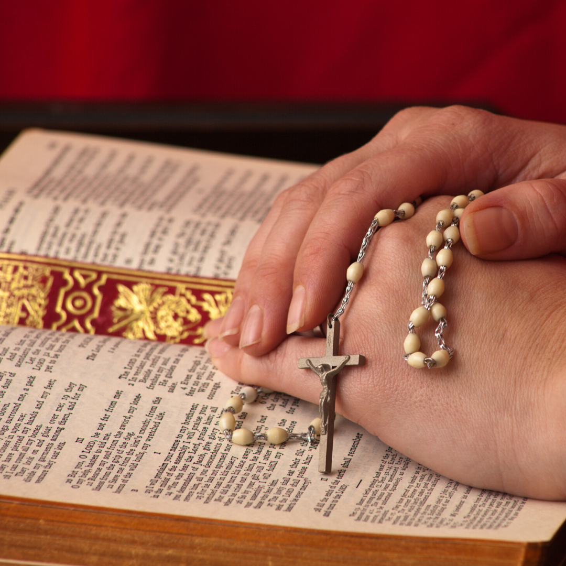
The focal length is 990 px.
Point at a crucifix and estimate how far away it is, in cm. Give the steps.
Position in the image: (329, 388)
Opposite edges: (324, 472), (334, 319)
Span in pixels = sqrt((334 - 324)^2 + (472 - 319)^2) = 153 px
Real span: about 4.7 cm
Depth = focal length * real span / span in pixels = 990 * 4.7 / 153 = 30.4 cm
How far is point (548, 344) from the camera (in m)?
0.293
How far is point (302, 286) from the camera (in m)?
0.313
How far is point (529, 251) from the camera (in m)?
0.311
